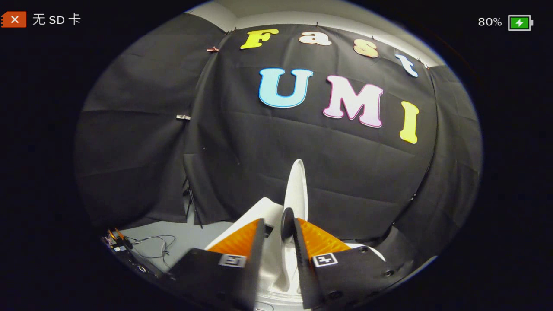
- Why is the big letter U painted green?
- It's actually blue, not green.
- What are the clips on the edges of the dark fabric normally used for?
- They are normally used to hold fabric or other items in place.
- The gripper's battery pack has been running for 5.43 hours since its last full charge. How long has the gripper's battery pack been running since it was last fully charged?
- It has been running for 5.43 hours since its last full charge.
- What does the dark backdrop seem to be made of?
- Black fabric
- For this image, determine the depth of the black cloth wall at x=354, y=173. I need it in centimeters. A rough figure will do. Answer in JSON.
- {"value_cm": 78}
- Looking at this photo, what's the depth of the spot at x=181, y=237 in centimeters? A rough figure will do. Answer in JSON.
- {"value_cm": 79}
